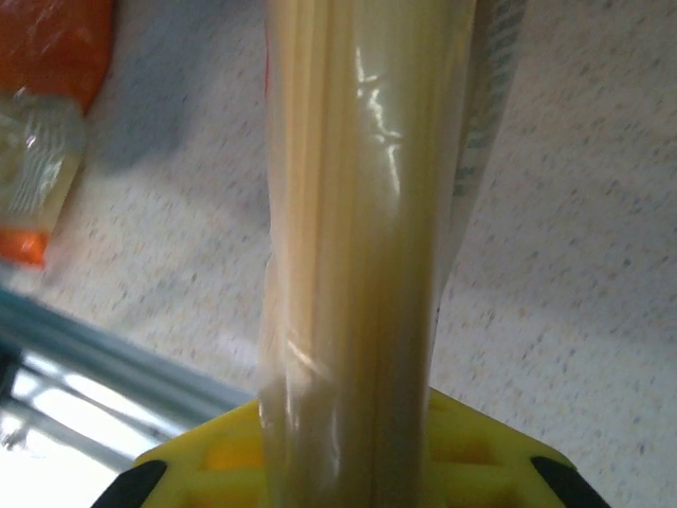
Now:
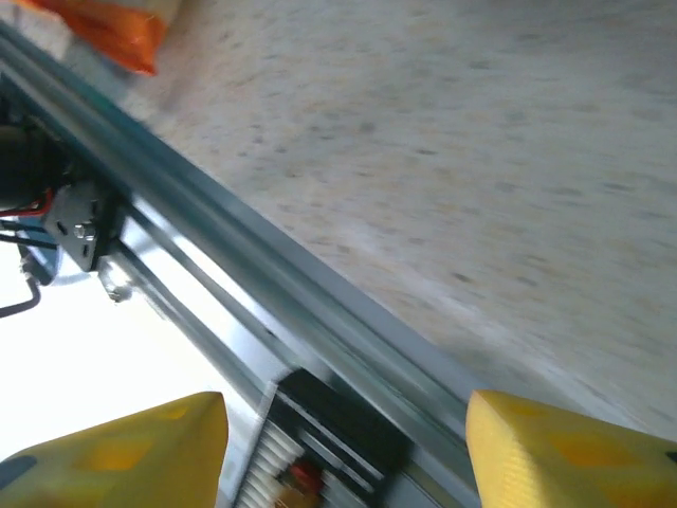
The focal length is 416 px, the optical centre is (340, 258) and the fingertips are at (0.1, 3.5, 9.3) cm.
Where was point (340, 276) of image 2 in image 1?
[196, 371]
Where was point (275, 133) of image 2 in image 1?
[135, 289]
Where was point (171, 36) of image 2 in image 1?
[52, 238]
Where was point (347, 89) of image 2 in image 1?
[177, 257]
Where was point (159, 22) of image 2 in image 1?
[47, 233]
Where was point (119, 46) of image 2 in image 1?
[15, 250]
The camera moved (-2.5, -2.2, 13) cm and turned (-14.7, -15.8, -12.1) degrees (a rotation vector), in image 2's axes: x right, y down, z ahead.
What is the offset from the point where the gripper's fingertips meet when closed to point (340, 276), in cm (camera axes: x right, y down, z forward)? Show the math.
Same point in image 1: (196, 371)
Lens distortion: small
With the camera's turn undone = (196, 371) rotated by (14.7, 15.8, 12.1) degrees = (310, 240)
Parallax in y = 240 - 276 = -36 px
Pixels from centre = 240 - 258 = -18 px
Depth = (focal length × move down - pixels from centre × move ahead) / parallax = (416 × (-2.2) - (-18) × 13) / (-36) = (-915.2 - (-234)) / (-36) = -681.2 / (-36) = 18.9 cm
Right of the camera = (x - centre x) × depth / focal length = (340 - 340) × 18.9 / 416 = 0.0 cm
Down from the camera = (y - centre y) × depth / focal length = (276 - 258) × 18.9 / 416 = 0.8 cm
Offset = (right, down, depth) - fingertips = (0.0, 0.8, 18.9) - (0.1, 3.5, 9.3) = (-0.1, -2.7, 9.6) cm
Between the fingers? no
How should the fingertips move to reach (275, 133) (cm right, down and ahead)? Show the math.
Same point in image 1: (135, 289)
Lens distortion: small
With the camera's turn undone = (135, 289) rotated by (14.7, 15.8, 12.1) degrees = (269, 154)
Parallax in y = 154 - 133 = 21 px
Pixels from centre = 154 - 258 = -104 px
Depth = (focal length × move down - pixels from centre × move ahead) / parallax = (416 × (-2.2) - (-104) × 13) / 21 = (-915.2 - (-1352)) / 21 = 436.8 / 21 = 20.8 cm
Right of the camera = (x - centre x) × depth / focal length = (275 - 340) × 20.8 / 416 = -3.2 cm
Down from the camera = (y - centre y) × depth / focal length = (133 - 258) × 20.8 / 416 = -6.2 cm
Offset = (right, down, depth) - fingertips = (-3.2, -6.2, 20.8) - (0.1, 3.5, 9.3) = (-3.3, -9.7, 11.5) cm
Between the fingers? no
